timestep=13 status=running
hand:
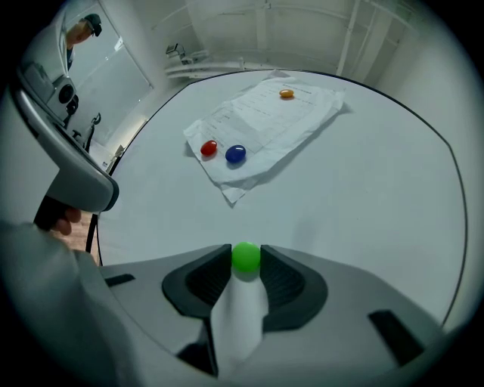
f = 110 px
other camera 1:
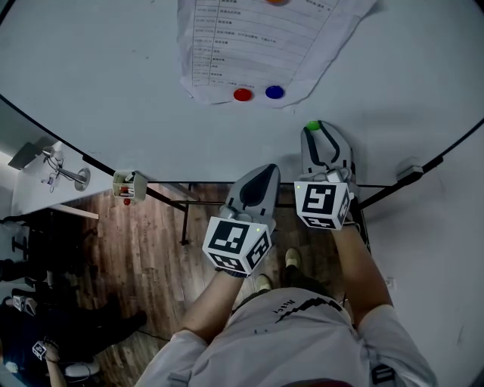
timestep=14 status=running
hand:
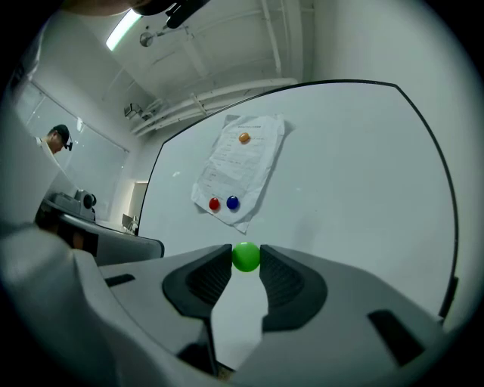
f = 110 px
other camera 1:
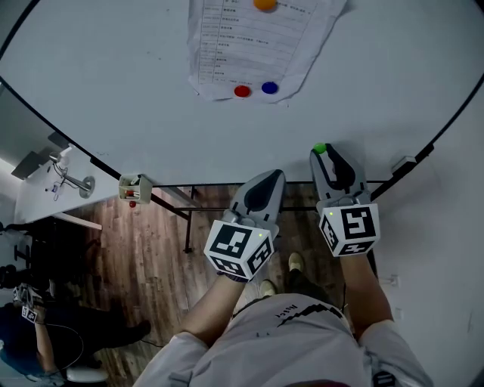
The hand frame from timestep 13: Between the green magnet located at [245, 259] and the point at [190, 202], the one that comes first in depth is the green magnet located at [245, 259].
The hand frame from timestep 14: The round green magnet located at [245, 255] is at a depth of 11.2 centimeters.
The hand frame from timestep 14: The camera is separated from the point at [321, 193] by 17.6 centimeters.
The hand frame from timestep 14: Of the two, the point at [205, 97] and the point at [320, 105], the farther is the point at [205, 97].
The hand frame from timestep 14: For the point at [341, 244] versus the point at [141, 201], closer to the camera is the point at [341, 244].
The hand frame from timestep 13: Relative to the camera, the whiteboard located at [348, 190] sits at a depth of 10.1 centimeters.
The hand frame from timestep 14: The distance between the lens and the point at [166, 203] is 39.2 centimeters.
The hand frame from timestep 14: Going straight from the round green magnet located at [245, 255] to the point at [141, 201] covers 258.8 centimeters.
